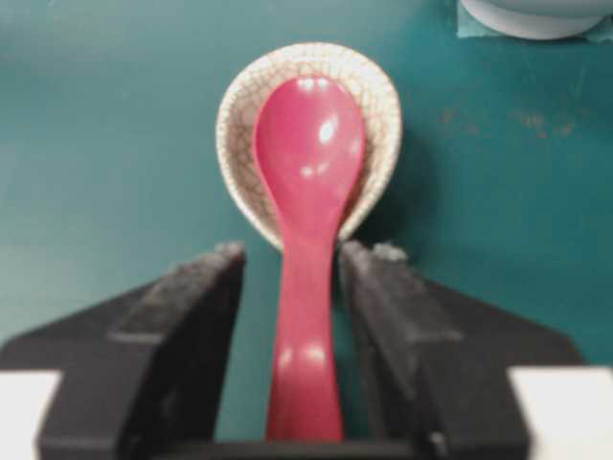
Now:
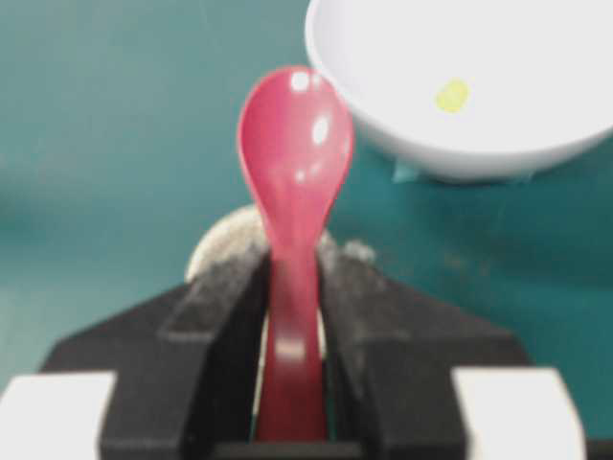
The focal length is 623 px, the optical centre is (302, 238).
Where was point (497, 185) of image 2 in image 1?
[582, 42]
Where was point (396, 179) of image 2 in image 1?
[459, 34]
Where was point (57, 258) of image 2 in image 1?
[63, 114]
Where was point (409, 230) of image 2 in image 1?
[477, 88]
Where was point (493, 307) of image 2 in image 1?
[582, 169]
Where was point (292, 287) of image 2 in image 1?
moved
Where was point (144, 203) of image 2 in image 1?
[164, 59]
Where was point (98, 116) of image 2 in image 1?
out of view
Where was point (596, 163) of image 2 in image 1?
out of view
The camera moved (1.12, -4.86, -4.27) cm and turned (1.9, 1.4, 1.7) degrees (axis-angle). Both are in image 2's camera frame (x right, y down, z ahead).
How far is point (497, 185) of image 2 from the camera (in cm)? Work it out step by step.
Same point in image 1: (582, 42)
Lens distortion: small
Without the rotation = (582, 42) rotated by (-1.9, -1.4, -1.7) degrees = (556, 59)
Disparity in y = 59 − 185 = -126 px
Pixels from centre = 59 − 238 = -179 px
Depth = (focal length × move down − pixels from centre × move ahead) ÷ disparity = (623 × (-4.86) − (-179) × (-4.27)) ÷ (-126) = (-3027.78 − 764.33) ÷ (-126) = -3792.11 ÷ (-126) = 30.1 cm
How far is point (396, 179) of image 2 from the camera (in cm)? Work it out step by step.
Same point in image 1: (459, 34)
Lens distortion: small
Without the rotation = (459, 34) rotated by (-1.9, -1.4, -1.7) degrees = (436, 53)
Disparity in y = 53 − 179 = -126 px
Pixels from centre = 53 − 238 = -185 px
Depth = (focal length × move down − pixels from centre × move ahead) ÷ disparity = (623 × (-4.86) − (-185) × (-4.27)) ÷ (-126) = (-3027.78 − 789.95) ÷ (-126) = -3817.73 ÷ (-126) = 30.3 cm
